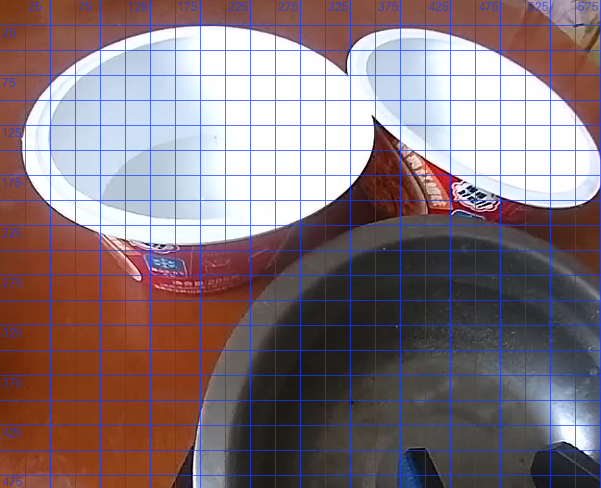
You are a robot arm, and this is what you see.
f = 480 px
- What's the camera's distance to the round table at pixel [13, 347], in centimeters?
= 14.0
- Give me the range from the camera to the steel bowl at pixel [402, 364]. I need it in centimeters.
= 14.8
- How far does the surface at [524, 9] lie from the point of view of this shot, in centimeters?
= 42.1
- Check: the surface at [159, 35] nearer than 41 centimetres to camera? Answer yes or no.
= yes
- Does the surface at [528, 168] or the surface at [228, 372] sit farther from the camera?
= surface at [528, 168]
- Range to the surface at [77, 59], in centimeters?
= 24.5
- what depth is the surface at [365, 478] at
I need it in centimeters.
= 12.9
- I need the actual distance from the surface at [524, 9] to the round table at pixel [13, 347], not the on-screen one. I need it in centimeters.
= 51.8
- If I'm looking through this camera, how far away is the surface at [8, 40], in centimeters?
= 25.9
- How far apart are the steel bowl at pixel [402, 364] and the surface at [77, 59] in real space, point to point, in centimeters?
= 24.2
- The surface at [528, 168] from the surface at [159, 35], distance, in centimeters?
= 16.5
